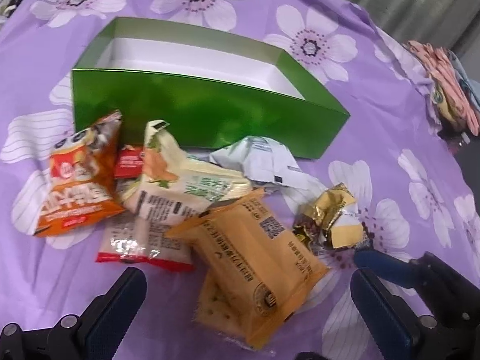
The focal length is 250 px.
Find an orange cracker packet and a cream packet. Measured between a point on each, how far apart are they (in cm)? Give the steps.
Orange cracker packet: pixel (255, 264), depth ≈ 13.7 cm
Cream packet: pixel (179, 180), depth ≈ 15.2 cm
Difference in the image plane ≈ 6.9 cm
Depth difference = 15.2 − 13.7 = 1.5 cm
Straight-line distance = √(difference in the image plane² + depth difference²) = √(6.9² + 1.5²) = 7.1 cm
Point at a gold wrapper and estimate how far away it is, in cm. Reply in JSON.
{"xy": [331, 220], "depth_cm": 19.0}
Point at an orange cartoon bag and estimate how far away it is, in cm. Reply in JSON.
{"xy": [79, 184], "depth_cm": 12.5}
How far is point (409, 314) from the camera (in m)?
0.066
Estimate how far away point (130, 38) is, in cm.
25.9
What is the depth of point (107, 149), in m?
0.157
